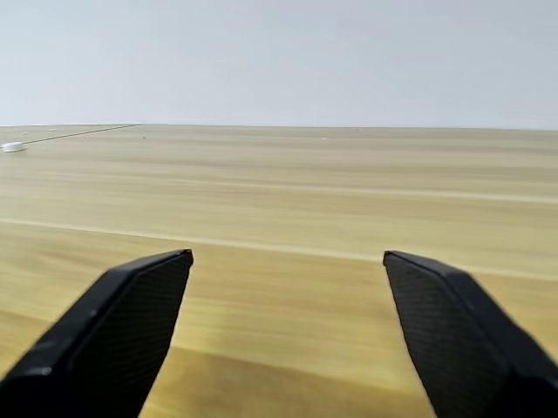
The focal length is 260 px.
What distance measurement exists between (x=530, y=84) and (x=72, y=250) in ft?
2.346

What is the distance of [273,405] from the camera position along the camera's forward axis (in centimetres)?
9.6

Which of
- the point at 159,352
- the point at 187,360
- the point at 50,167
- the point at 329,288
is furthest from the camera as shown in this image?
the point at 50,167

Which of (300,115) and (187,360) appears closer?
(187,360)

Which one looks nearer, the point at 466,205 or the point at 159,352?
the point at 159,352

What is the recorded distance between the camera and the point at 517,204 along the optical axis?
241mm

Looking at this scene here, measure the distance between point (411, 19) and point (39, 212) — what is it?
0.609 meters

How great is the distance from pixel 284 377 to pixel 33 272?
0.176 meters

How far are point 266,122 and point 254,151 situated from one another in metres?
0.215

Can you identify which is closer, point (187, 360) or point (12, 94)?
point (187, 360)

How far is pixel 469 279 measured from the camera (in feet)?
0.216

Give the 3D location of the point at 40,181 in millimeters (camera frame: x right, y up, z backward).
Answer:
(-299, 55, -324)

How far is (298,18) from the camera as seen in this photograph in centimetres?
48.9

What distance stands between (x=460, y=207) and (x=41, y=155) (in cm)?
60.2

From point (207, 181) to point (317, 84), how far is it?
363 mm

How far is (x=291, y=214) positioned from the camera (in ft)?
0.766

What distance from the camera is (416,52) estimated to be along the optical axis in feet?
1.573

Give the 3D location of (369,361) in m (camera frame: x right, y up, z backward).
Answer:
(0.036, -0.057, -0.110)

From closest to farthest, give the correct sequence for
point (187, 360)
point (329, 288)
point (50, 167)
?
point (187, 360) → point (329, 288) → point (50, 167)

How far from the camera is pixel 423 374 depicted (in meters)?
0.073

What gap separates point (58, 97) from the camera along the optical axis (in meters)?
0.670

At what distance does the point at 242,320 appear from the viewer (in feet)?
0.430

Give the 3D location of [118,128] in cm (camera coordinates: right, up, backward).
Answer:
(-40.6, 24.1, -64.9)
